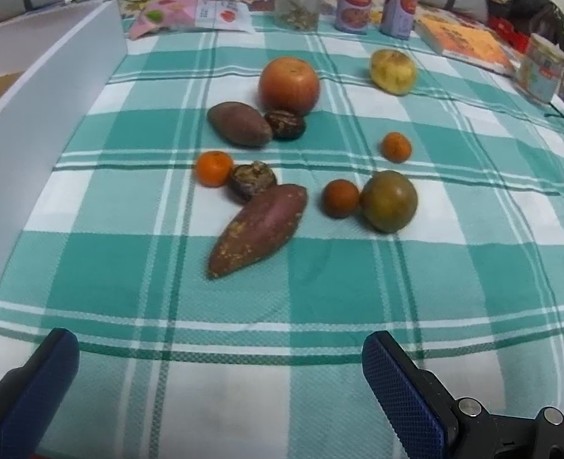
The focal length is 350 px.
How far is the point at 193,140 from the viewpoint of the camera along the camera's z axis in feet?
1.088

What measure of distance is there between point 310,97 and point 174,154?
0.504 feet

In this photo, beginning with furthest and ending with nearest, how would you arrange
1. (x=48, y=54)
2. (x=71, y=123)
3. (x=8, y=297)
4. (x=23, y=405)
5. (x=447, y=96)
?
(x=447, y=96)
(x=71, y=123)
(x=48, y=54)
(x=8, y=297)
(x=23, y=405)

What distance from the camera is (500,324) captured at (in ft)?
0.783

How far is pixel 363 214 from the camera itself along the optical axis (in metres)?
0.289

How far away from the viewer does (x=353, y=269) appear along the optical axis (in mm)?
256

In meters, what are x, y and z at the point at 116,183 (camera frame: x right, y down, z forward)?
(-0.149, -0.043, 0.287)

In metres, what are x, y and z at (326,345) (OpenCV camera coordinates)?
(0.031, 0.076, 0.219)

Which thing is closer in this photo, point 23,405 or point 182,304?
point 23,405

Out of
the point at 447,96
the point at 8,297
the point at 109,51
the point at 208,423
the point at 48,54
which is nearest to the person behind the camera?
the point at 208,423

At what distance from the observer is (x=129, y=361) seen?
0.641ft

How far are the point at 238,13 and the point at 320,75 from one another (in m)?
0.250

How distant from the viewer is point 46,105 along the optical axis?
260 mm

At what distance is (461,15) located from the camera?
1.187 metres

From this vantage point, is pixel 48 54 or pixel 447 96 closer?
pixel 48 54

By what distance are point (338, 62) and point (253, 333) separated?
0.419m

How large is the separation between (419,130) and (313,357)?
0.302 m

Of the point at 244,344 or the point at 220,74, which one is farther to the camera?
the point at 220,74

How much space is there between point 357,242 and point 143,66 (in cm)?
38.7

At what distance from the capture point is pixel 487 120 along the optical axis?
431 mm

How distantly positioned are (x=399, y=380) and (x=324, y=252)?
6.90 inches

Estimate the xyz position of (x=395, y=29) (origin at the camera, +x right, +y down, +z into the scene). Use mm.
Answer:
(239, -382, 572)

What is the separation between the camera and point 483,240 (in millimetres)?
291
